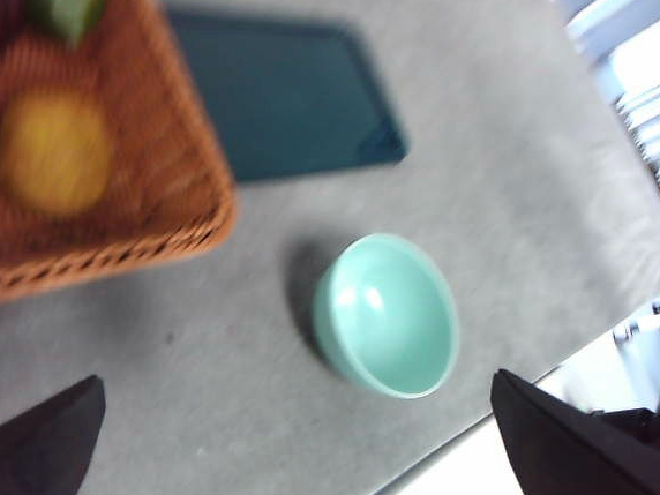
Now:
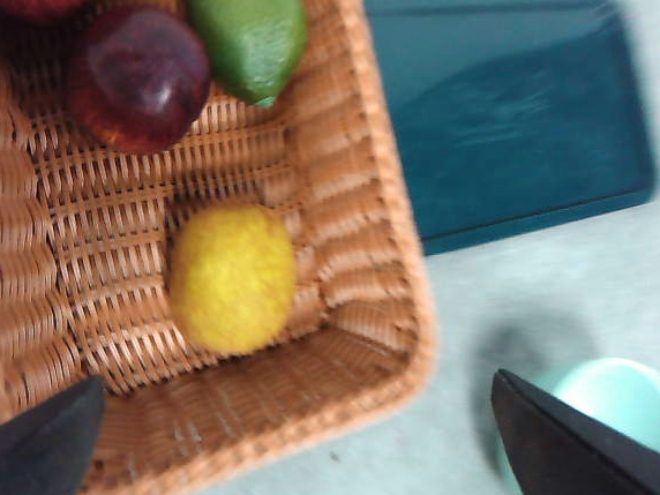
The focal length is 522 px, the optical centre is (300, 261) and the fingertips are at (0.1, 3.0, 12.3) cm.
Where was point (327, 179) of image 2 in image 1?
[135, 105]
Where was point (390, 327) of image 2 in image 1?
[198, 201]
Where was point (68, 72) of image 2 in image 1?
out of view
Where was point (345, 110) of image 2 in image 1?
[140, 50]
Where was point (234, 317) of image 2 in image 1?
[56, 170]
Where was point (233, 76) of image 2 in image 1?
[45, 16]
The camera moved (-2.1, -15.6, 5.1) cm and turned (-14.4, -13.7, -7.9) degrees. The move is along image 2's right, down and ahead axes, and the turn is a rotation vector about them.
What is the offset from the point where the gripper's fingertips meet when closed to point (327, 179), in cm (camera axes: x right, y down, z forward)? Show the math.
Match in image 1: (135, 105)
Lens distortion: small
With the camera's turn undone = (135, 105) rotated by (14.4, 13.7, 7.9) degrees = (288, -58)
Disparity in y = -58 - 179 = -237 px
Pixels from centre = -58 - 261 = -319 px
Depth = (focal length · move down - pixels from centre · move ahead) / disparity = (522 · (-15.6) - (-319) · 5.1) / (-237) = (-8143.2 - (-1626.9)) / (-237) = -6516.3 / (-237) = 27.5 cm
Right of the camera = (x - centre x) · depth / focal length = (327 - 300) · 27.5 / 522 = 1.4 cm
Down from the camera = (y - centre y) · depth / focal length = (179 - 261) · 27.5 / 522 = -4.3 cm
Offset = (right, down, depth) - fingertips = (1.4, -4.3, 27.5) - (0.1, 3.0, 12.3) = (1.3, -7.3, 15.2) cm
Between the fingers? no
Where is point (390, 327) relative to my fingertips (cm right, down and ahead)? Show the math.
Match in image 1: (198, 201)
Lens distortion: small
With the camera's turn undone = (198, 201) rotated by (14.4, 13.7, 7.9) degrees = (341, 57)
Disparity in y = 57 - 327 = -270 px
Pixels from centre = 57 - 261 = -204 px
Depth = (focal length · move down - pixels from centre · move ahead) / disparity = (522 · (-15.6) - (-204) · 5.1) / (-270) = (-8143.2 - (-1040.4)) / (-270) = -7102.8 / (-270) = 26.3 cm
Right of the camera = (x - centre x) · depth / focal length = (390 - 300) · 26.3 / 522 = 4.5 cm
Down from the camera = (y - centre y) · depth / focal length = (327 - 261) · 26.3 / 522 = 3.3 cm
Offset = (right, down, depth) - fingertips = (4.5, 3.3, 26.3) - (0.1, 3.0, 12.3) = (4.4, 0.3, 14.0) cm
Between the fingers? no
